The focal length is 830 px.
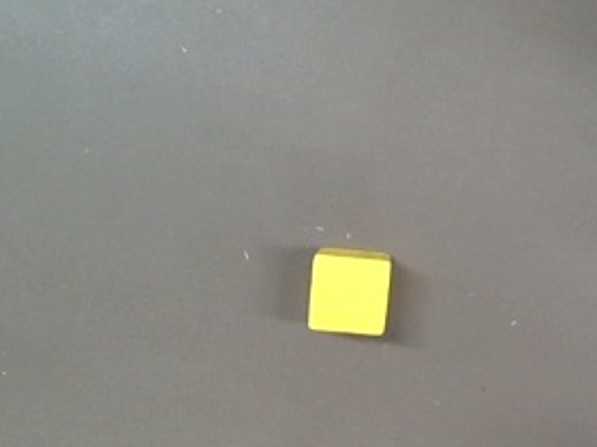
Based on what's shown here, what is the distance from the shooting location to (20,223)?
0.610 metres

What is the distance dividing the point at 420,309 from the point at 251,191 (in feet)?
0.468

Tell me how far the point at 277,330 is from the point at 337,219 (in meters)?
0.090

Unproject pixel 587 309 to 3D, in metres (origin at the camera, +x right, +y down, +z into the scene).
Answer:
(0.203, 0.060, 0.561)

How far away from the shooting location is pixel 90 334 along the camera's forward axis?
61.0 centimetres

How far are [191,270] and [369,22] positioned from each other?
0.687ft

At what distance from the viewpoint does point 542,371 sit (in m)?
0.569

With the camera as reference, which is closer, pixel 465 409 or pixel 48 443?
pixel 465 409

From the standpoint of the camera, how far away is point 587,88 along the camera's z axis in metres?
0.551

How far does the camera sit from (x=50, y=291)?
61.1cm

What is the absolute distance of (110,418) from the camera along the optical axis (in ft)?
2.011

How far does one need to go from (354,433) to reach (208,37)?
0.958 ft

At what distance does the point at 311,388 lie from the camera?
1.943 feet

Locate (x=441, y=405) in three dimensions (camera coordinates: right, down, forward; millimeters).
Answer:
(103, 131, 580)

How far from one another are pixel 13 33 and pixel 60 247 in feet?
0.477

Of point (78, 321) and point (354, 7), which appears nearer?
point (354, 7)

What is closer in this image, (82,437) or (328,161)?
(328,161)

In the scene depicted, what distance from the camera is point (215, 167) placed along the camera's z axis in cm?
58.9

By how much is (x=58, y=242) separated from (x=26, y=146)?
0.068 m

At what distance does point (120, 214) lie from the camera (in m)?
0.601

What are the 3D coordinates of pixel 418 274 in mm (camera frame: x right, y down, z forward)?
(84, 36, 576)
